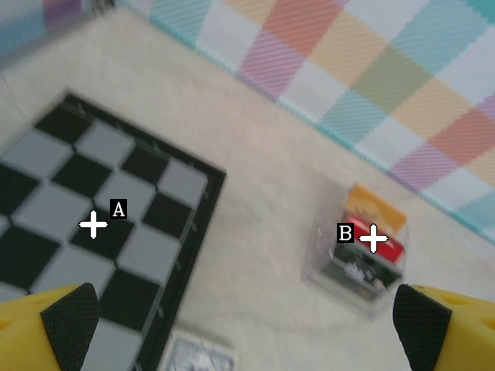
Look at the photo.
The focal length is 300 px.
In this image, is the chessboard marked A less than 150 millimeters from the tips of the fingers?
no
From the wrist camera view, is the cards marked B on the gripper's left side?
no
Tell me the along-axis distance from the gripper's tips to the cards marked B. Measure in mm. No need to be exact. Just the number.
233
